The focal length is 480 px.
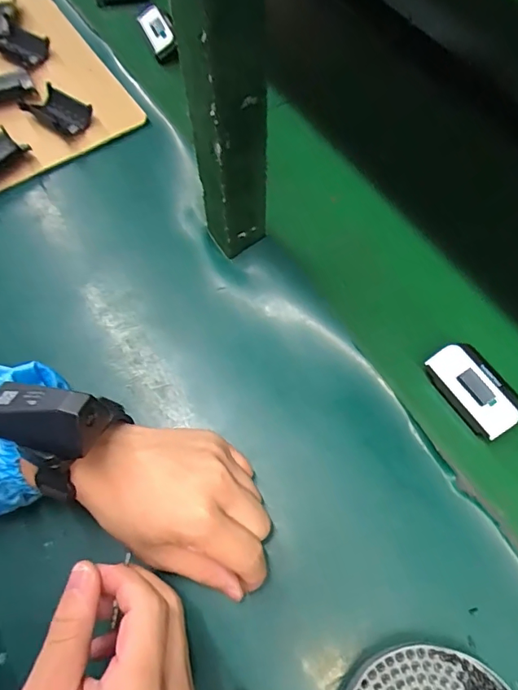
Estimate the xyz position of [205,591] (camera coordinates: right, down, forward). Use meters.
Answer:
(-0.037, 0.169, 0.328)

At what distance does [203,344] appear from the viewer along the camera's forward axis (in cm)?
41.0

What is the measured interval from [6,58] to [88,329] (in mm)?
452

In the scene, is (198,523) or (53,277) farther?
(53,277)

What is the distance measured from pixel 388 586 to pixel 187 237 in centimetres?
34.0

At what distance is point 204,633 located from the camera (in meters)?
0.317

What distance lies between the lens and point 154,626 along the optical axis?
24.1 centimetres

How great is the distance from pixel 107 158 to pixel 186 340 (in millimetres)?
249

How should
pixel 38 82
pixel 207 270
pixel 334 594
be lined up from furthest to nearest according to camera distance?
pixel 38 82 > pixel 207 270 > pixel 334 594

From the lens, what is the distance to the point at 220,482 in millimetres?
290

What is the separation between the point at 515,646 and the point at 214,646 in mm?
192

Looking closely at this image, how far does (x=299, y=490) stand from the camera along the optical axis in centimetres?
35.9

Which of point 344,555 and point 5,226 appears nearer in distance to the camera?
point 344,555

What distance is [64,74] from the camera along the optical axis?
619 millimetres

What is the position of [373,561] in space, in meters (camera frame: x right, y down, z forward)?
(0.081, 0.153, 0.338)

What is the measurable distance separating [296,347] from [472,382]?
0.138 metres

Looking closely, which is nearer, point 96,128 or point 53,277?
point 53,277

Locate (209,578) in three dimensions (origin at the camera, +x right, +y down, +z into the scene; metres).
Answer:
(-0.032, 0.149, 0.307)

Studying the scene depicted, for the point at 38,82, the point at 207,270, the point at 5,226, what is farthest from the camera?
the point at 38,82

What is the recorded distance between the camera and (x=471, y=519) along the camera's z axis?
0.335m

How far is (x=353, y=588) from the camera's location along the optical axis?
0.333m

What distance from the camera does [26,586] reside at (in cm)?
33.6

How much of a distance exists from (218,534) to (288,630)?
105 millimetres
